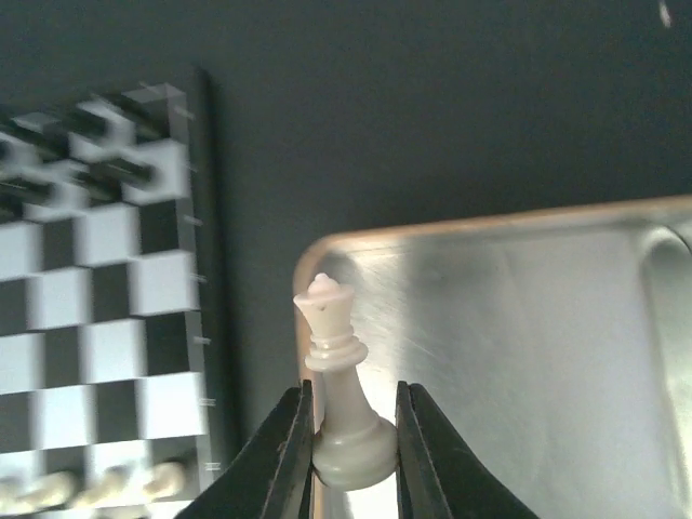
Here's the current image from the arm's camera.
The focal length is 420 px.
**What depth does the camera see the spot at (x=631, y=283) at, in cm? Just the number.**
20.3

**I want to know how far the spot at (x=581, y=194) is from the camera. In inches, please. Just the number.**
8.5

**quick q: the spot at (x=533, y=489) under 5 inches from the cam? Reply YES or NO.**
NO.

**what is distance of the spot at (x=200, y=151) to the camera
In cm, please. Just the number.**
23.5

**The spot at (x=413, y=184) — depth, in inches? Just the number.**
9.0

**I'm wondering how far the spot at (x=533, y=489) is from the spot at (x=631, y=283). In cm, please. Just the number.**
10.9

